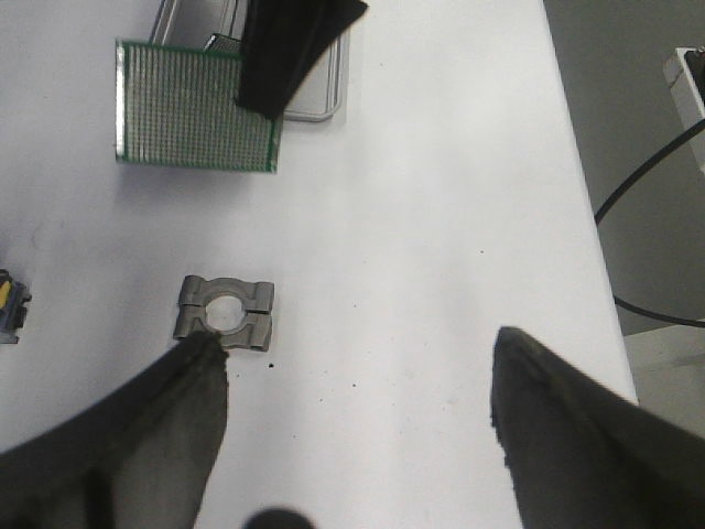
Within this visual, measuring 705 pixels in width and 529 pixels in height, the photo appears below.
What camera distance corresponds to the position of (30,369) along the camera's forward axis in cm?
29.7

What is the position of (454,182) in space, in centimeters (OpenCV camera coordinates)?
(7.2, -4.1, 38.5)

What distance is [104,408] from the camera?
0.08m

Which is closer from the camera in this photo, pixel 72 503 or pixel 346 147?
pixel 72 503

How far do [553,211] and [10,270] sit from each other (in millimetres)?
350

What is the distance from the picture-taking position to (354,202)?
1.213 feet

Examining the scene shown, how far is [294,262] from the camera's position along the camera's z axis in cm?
34.3

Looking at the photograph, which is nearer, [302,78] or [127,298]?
[302,78]

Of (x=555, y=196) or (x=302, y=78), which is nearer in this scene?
(x=302, y=78)

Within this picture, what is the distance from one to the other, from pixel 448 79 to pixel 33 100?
1.017 feet

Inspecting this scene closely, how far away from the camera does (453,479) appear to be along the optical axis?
287 millimetres

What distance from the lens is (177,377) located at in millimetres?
94

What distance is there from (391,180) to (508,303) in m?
0.12

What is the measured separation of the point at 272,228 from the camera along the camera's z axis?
35.4 centimetres

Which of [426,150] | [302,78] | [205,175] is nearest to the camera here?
[302,78]

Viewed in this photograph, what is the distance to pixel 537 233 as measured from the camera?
36.8cm

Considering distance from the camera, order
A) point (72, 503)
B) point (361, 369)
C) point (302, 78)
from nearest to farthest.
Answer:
1. point (72, 503)
2. point (302, 78)
3. point (361, 369)

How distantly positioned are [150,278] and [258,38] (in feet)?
0.53

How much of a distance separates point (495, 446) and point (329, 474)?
91 mm

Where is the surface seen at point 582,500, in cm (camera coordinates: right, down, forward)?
(3.3, 3.8, 7.9)

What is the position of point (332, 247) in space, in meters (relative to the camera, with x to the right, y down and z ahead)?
(-0.014, 0.005, 0.351)

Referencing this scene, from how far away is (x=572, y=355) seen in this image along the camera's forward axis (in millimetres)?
327

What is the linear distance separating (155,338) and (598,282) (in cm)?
27.7
